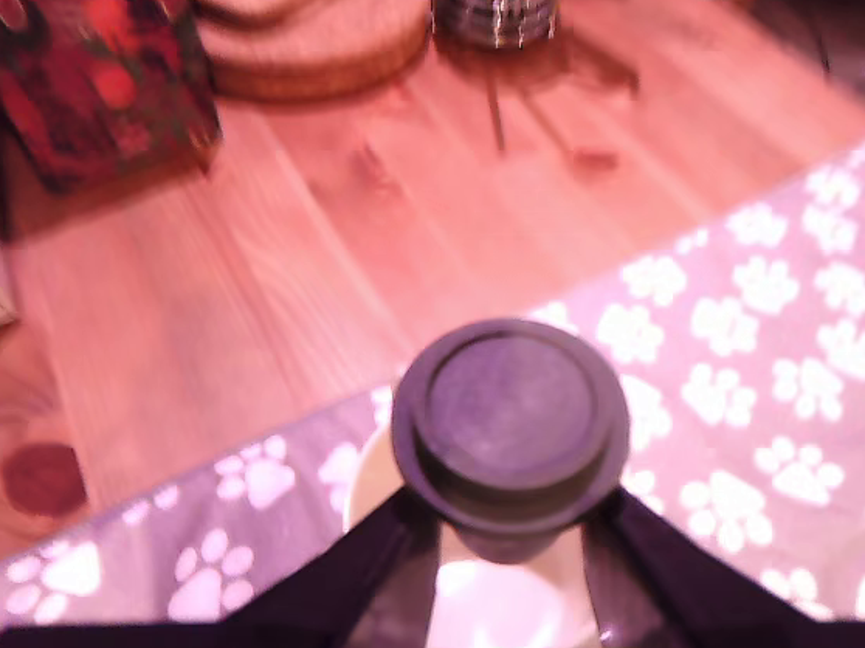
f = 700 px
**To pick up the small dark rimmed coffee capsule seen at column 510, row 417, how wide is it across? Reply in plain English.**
For the small dark rimmed coffee capsule seen at column 510, row 417, the width is 3.4 centimeters.

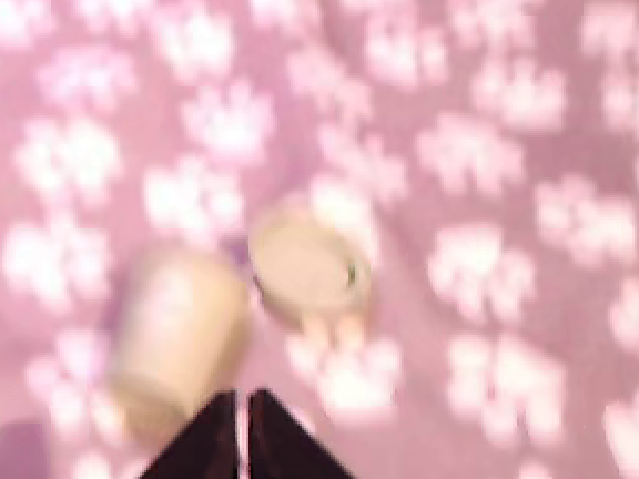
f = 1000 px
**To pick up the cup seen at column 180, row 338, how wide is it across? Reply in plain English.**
For the cup seen at column 180, row 338, the width is 3.2 centimeters.

